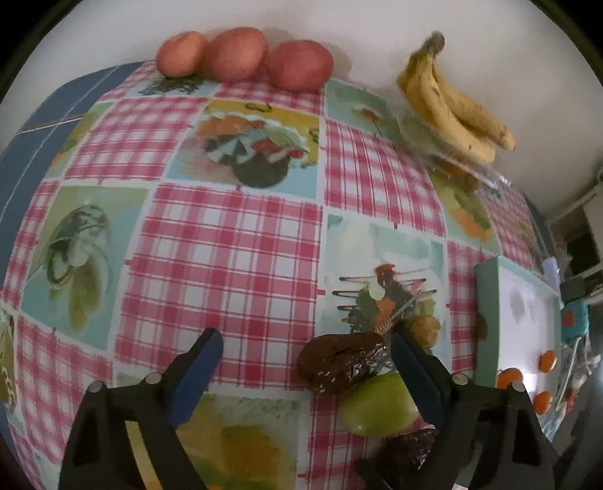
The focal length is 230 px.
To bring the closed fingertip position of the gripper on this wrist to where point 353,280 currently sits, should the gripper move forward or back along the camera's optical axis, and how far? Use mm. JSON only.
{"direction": "forward", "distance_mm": 22}

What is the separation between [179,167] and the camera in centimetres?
14.3

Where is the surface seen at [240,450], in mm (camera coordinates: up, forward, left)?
(-108, 99, 38)

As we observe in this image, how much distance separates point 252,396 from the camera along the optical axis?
11.3 centimetres

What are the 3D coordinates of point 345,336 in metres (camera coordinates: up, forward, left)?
(-0.038, 0.120, -0.021)

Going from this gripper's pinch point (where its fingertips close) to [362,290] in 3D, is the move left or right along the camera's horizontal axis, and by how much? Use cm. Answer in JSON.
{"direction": "right", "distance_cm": 3.8}

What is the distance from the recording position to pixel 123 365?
9.6cm

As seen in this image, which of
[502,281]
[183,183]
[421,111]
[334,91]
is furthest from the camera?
[334,91]

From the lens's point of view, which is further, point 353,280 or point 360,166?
point 360,166

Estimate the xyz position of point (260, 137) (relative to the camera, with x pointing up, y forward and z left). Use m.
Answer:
(0.106, 0.171, 0.037)

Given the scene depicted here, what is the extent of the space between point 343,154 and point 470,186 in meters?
0.195

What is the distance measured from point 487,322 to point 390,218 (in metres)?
0.131

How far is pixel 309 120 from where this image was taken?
0.198 meters

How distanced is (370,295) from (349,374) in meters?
0.062

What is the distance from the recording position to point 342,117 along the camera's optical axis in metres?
0.221

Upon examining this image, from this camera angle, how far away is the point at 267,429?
4.27 inches

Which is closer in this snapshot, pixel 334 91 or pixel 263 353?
pixel 263 353

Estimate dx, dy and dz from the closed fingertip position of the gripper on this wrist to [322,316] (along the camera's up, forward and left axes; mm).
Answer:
(3, 10, -11)

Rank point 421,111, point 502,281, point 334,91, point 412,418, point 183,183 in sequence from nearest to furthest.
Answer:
point 412,418 < point 183,183 < point 421,111 < point 502,281 < point 334,91

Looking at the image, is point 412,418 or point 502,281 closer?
point 412,418

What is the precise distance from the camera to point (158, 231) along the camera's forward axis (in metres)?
0.127

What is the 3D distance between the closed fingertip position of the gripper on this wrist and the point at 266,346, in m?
0.026

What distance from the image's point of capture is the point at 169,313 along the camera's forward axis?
0.115m

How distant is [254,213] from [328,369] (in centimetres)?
10.5

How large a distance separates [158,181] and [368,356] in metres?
0.180

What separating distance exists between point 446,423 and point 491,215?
12.47 inches

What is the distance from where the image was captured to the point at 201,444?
0.094m
